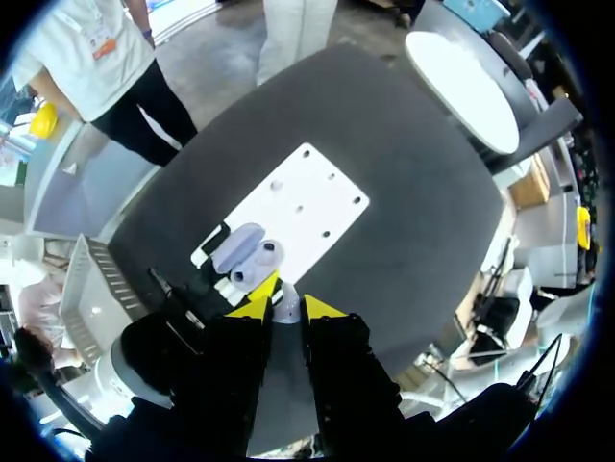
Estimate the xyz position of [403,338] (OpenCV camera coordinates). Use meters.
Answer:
(0.208, 0.220, 0.312)

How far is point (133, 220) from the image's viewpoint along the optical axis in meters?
0.338

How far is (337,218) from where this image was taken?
333 mm

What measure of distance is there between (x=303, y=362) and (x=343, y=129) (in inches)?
17.51

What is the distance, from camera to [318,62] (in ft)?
1.257

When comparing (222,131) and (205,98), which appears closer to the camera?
(222,131)

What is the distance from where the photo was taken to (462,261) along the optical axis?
327mm

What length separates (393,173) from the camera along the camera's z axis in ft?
1.147

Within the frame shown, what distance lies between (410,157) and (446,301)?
12.27 inches

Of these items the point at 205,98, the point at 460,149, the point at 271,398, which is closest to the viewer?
the point at 271,398

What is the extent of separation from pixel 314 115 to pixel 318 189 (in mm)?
162

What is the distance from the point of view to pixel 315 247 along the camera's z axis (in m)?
0.329

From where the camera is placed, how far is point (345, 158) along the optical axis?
353 millimetres

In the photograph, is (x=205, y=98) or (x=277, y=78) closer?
(x=277, y=78)

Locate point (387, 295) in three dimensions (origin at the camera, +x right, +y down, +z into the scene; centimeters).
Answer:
(16.4, 12.7, 32.4)

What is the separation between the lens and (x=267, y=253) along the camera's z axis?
0.499ft

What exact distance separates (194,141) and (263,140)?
0.150 meters

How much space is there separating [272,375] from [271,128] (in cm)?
47.2

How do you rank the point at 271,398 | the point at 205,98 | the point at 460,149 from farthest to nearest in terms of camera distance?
the point at 205,98, the point at 460,149, the point at 271,398

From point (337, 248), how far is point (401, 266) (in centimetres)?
12.6

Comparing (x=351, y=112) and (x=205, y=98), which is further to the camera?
(x=205, y=98)

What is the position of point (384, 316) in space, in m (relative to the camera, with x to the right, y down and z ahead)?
(0.161, 0.165, 0.319)

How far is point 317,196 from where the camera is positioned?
33.7 cm
